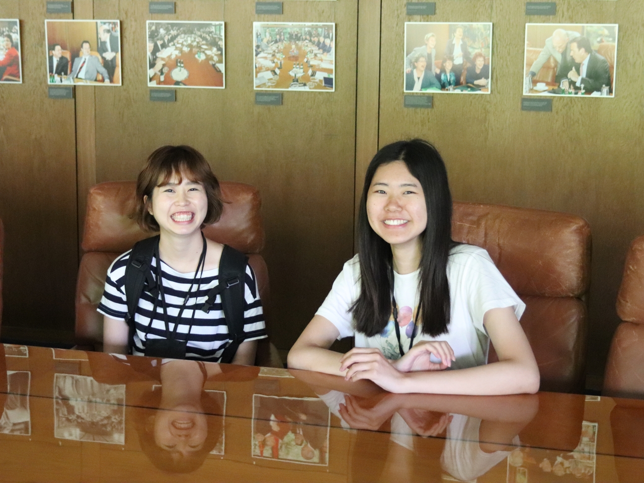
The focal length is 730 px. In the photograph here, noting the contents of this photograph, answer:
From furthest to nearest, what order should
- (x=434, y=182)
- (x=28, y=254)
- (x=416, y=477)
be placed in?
(x=28, y=254)
(x=434, y=182)
(x=416, y=477)

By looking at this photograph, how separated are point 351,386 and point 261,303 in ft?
2.68

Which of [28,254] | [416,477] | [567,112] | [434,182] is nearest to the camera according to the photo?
[416,477]

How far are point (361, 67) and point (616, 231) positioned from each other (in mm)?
1399

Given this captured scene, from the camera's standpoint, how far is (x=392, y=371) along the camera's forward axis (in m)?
1.51

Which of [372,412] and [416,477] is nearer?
[416,477]

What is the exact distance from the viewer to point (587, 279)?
6.41 ft

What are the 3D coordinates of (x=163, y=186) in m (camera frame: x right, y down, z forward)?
(-0.46, -0.16, 2.14)

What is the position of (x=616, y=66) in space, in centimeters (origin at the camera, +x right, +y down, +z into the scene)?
(130, -78, 322)

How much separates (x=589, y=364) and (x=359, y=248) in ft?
6.56

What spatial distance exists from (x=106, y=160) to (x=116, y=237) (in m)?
1.50

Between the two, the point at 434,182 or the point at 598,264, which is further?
the point at 598,264

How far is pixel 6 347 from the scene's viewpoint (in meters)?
1.82

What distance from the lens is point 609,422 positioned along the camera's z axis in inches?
53.6

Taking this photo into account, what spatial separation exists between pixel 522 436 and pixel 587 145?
2.32 meters

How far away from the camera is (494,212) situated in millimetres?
2101

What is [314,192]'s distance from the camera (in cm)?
360

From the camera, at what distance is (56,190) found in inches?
151

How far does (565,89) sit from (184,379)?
241 cm

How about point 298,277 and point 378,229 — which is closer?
point 378,229

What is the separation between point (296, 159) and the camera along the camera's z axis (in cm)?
359

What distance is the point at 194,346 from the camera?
2129 millimetres

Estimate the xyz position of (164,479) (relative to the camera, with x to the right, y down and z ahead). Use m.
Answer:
(-0.25, 0.37, 1.15)
